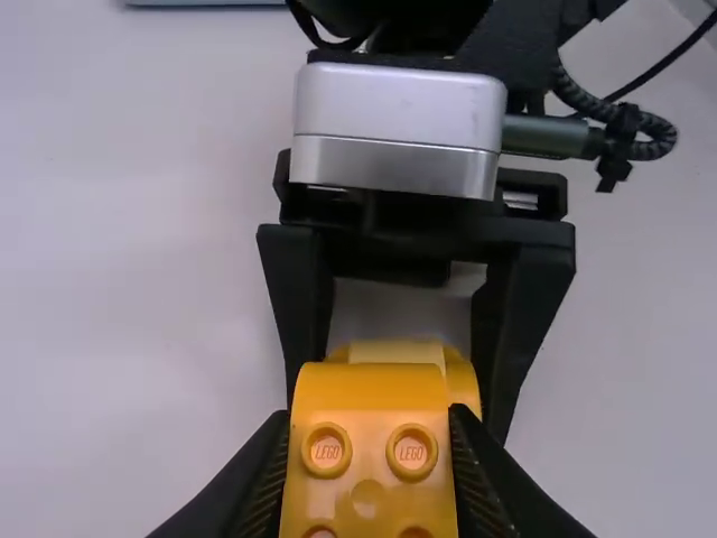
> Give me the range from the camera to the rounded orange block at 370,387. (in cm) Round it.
9 cm
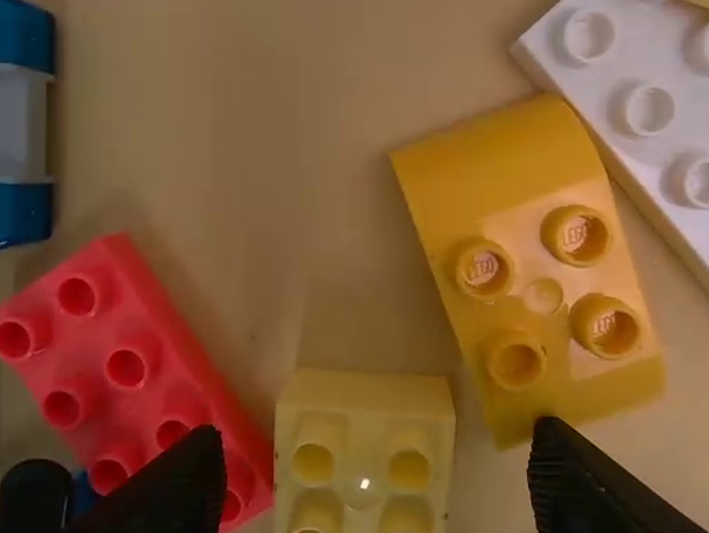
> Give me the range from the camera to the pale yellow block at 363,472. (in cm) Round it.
10 cm
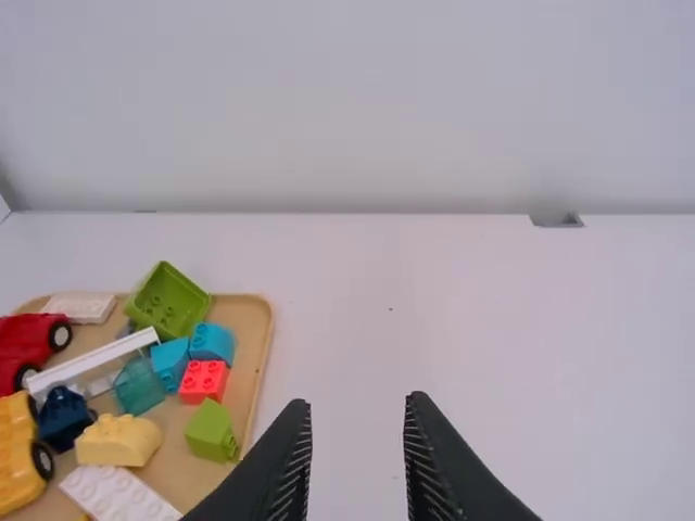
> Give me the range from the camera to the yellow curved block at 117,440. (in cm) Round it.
30 cm
